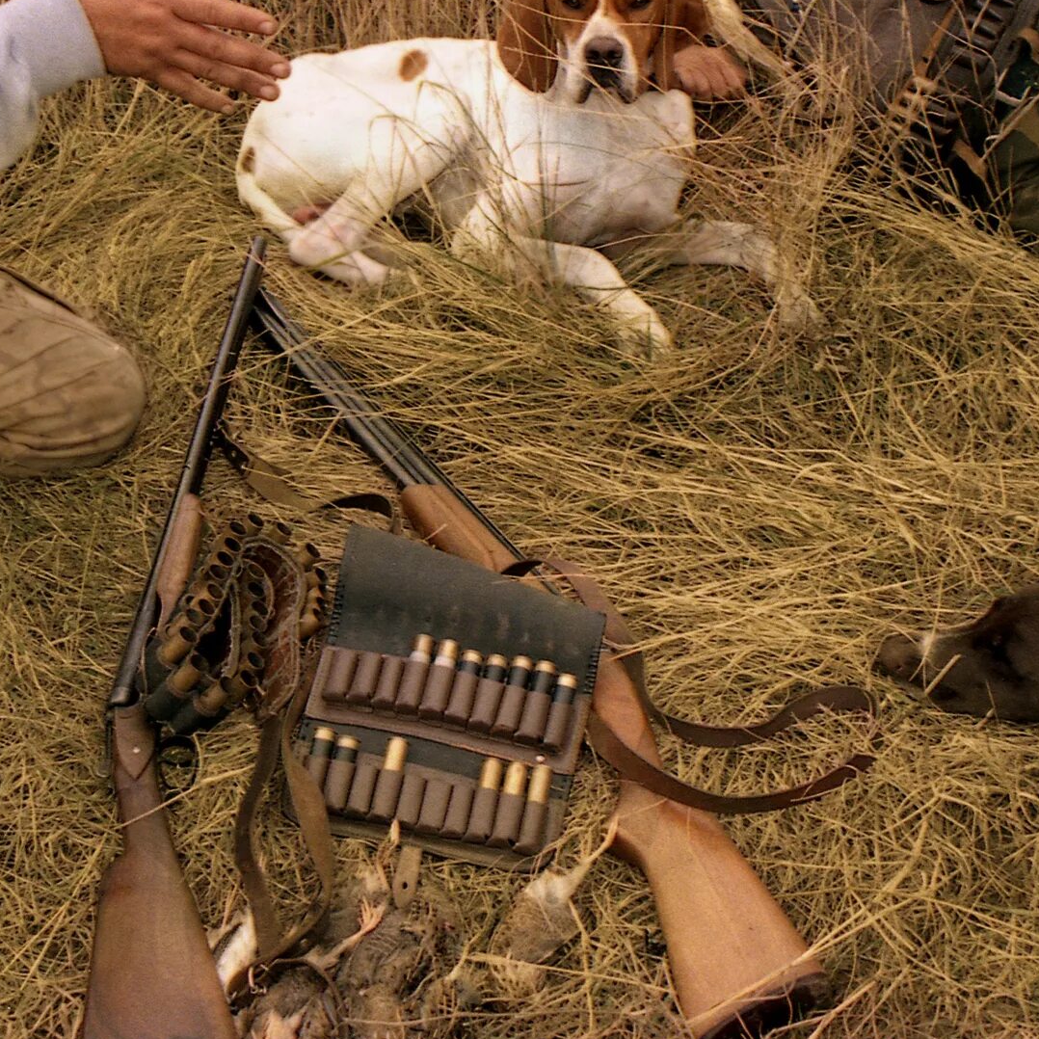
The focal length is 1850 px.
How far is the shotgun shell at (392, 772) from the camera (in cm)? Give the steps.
Endpoints: (400, 736), (381, 816)
Actual span: about 12.7 cm
Span in the image = sqrt((400 - 381)^2 + (816 - 736)^2) = 82 px
Distance = focal length * actual span / span in the image = 1850 * 12.7 / 82 = 286.5 cm
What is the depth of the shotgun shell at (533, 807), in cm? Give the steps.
Endpoints: (546, 765), (527, 852)
Actual span: about 13.5 cm
Span in the image = sqrt((546 - 527)^2 + (852 - 765)^2) = 89 px
Distance = focal length * actual span / span in the image = 1850 * 13.5 / 89 = 280.6 cm
